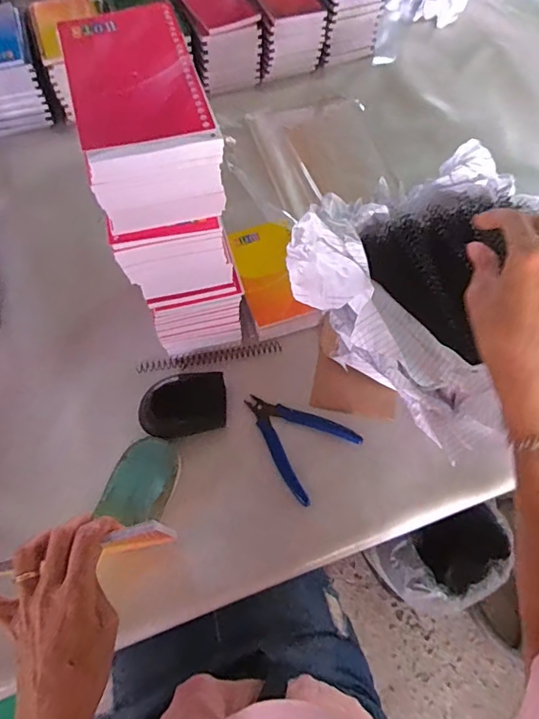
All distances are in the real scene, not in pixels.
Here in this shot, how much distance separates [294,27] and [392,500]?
63.9 centimetres

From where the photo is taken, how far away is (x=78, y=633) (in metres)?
0.33

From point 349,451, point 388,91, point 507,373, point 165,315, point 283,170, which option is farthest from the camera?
point 388,91

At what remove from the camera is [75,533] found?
355mm

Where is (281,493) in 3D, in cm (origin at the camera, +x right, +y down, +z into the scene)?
(1.2, 13.0, 46.3)

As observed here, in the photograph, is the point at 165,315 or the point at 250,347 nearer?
the point at 165,315

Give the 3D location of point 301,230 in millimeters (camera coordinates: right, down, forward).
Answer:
(31, -125, 465)

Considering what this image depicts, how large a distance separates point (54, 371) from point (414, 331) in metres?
0.38

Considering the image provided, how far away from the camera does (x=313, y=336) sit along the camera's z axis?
54.5 cm

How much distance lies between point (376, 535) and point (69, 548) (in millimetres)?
276

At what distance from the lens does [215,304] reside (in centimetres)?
44.8

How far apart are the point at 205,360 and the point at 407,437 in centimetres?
22.7

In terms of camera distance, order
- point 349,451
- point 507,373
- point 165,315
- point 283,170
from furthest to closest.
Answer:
point 283,170 → point 349,451 → point 165,315 → point 507,373

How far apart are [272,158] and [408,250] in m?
0.27

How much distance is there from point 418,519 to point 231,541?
0.615 feet

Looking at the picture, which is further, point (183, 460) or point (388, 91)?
point (388, 91)

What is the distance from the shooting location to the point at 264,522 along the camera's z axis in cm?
45.3

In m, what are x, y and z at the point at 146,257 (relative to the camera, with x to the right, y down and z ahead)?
(-0.094, -0.079, 0.370)

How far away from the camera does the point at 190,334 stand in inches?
18.66

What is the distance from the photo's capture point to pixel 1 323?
539mm

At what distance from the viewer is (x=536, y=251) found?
1.164ft

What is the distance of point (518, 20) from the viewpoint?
2.577ft

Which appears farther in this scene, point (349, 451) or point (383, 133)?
point (383, 133)
